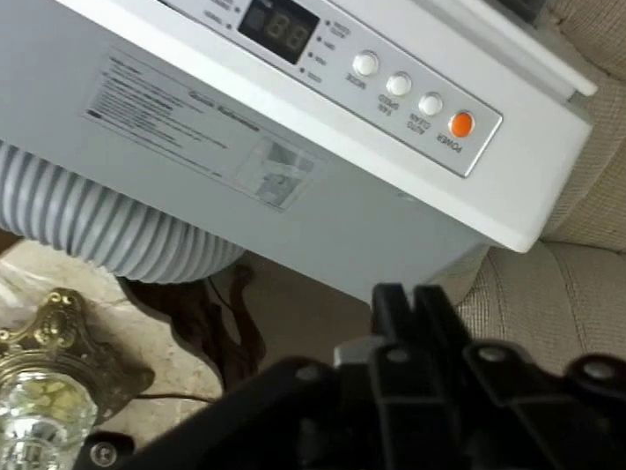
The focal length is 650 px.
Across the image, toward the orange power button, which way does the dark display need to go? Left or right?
right
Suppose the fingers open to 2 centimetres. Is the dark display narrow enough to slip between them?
no
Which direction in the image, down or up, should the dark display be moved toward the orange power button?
down
